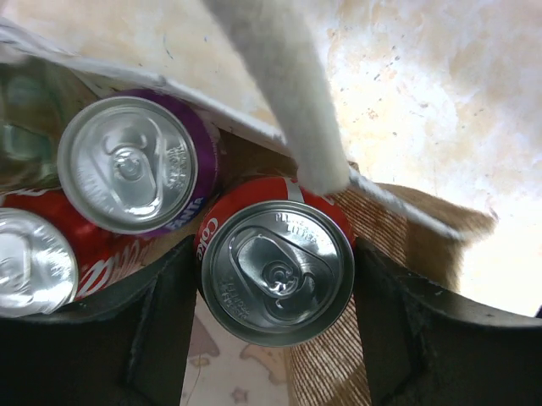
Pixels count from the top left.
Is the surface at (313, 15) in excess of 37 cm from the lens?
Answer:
no
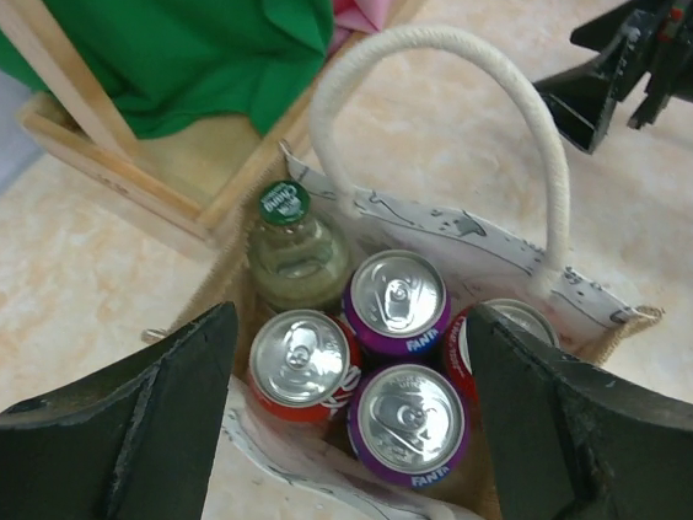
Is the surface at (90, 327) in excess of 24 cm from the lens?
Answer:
yes
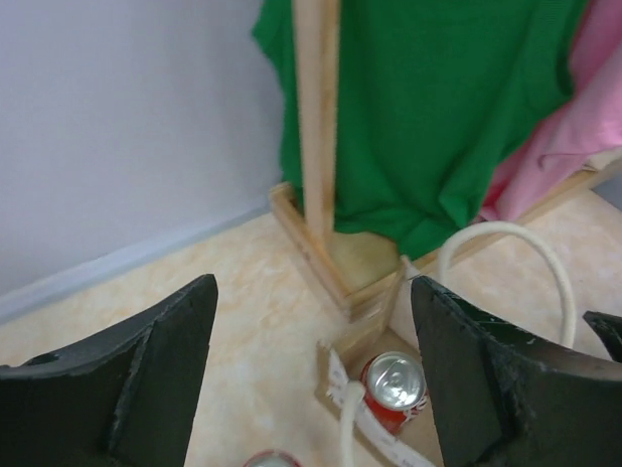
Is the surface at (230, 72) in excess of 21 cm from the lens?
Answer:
yes
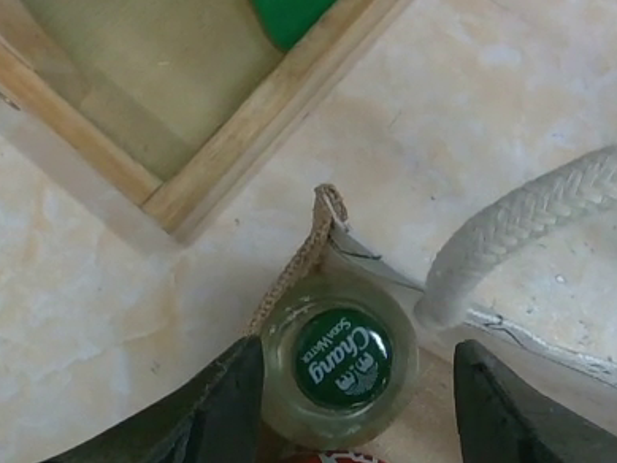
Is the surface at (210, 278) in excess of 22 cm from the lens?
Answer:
yes
